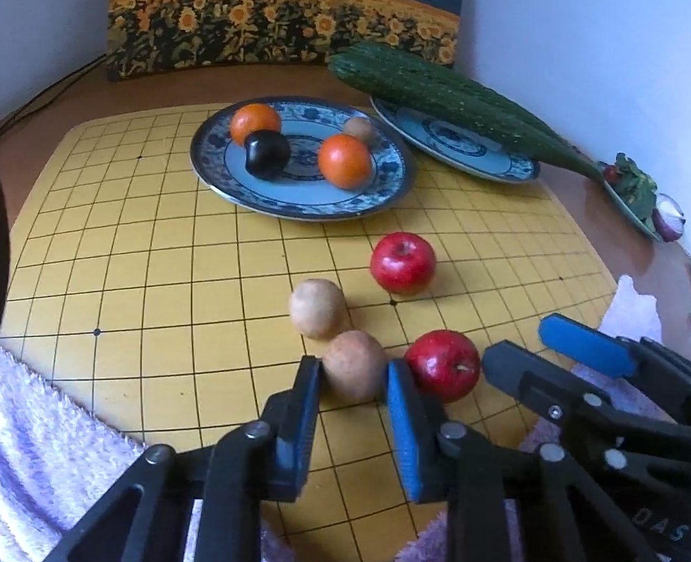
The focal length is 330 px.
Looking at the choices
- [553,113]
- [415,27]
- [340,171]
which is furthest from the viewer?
[553,113]

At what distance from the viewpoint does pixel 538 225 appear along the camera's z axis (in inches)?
9.34

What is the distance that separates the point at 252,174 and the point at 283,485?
163 mm

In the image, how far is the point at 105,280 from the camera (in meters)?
0.130

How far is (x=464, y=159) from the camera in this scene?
0.258m

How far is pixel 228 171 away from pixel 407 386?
0.160m

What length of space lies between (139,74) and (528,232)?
44.0cm

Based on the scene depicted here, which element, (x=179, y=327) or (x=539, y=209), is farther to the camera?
(x=539, y=209)

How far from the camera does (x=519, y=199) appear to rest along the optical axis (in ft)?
0.831

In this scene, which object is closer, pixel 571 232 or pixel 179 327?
pixel 179 327

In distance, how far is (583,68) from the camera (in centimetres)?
34.3

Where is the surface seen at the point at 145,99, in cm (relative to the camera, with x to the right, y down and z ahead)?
(-19.6, -17.7, 24.4)

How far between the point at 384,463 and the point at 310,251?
0.107 m

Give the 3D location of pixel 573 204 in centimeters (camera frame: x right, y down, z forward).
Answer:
(24.9, -8.4, 29.1)

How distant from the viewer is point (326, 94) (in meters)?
0.300

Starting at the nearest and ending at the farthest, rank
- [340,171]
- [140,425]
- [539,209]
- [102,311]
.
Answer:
1. [140,425]
2. [102,311]
3. [340,171]
4. [539,209]

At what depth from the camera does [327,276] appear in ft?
0.527

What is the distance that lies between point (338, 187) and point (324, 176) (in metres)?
0.012

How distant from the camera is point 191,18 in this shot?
0.260 m

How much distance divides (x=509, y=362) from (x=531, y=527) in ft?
0.217

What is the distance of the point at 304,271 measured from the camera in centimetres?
15.9

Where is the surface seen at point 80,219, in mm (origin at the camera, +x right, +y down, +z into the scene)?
(-157, -36, 146)

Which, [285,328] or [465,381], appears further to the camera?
[285,328]
